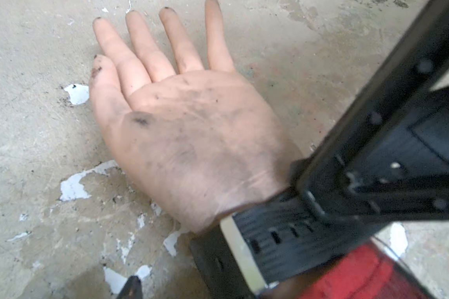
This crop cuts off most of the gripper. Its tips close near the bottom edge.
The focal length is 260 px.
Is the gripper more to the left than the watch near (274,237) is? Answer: Yes.
